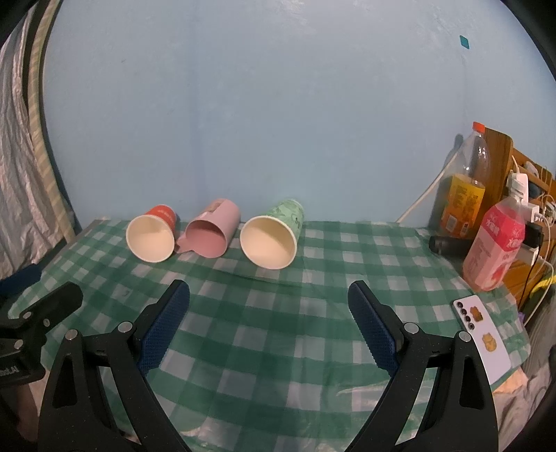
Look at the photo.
Operator: What's the range from the camera to the green checked cloth at [278, 347]?
A) 4.0 inches
B) 1.9 inches
C) 8.4 inches
D) 0.9 inches
Robot: C)
Operator: What's the distance from my viewpoint to the red paper cup at [152, 238]?
A) 13.5 inches
B) 8.5 inches
Robot: A)
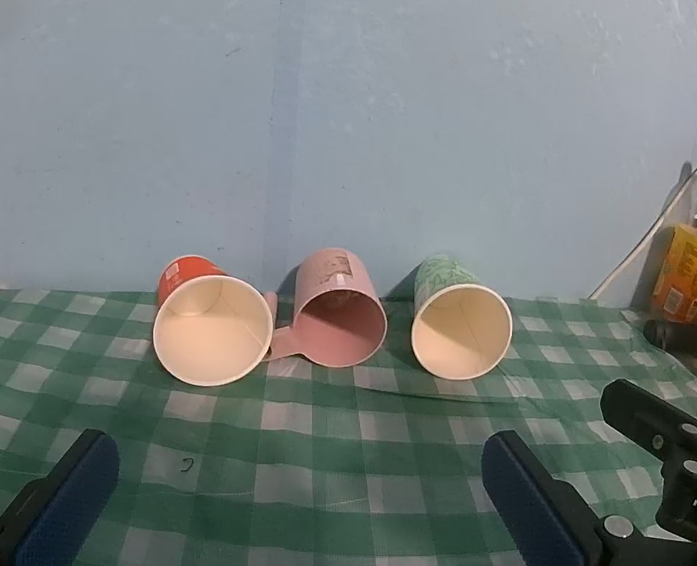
Operator: What's the range from the camera to the point at [594, 252]?
A) 42.5 inches
B) 20.0 inches
Robot: B)
Operator: What's the distance from my viewpoint to the pink mug at [341, 312]?
A) 29.8 inches
B) 15.3 inches
C) 58.4 inches
Robot: B)
